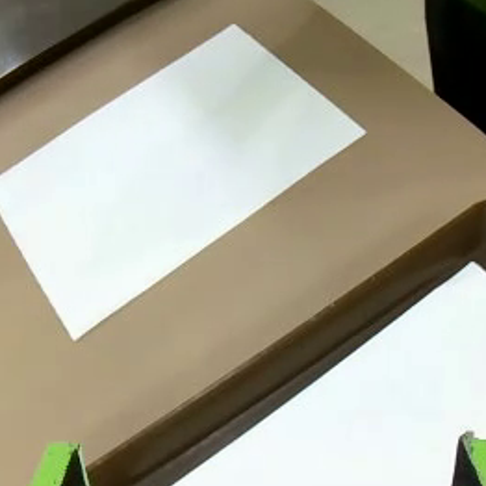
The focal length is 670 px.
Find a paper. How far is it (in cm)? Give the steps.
Position in the image: (179, 158)
Edge pixels: (28, 264), (297, 76)
Size in pixels = √((297 - 28)² + (264 - 76)²) = 328 px
True size ≈ 29.8 cm
Depth = focal length × true size / size in pixels = 670 × 29.8 / 328 = 60.9 cm
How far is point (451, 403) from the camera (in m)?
0.42
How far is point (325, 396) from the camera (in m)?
0.44
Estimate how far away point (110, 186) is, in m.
0.58
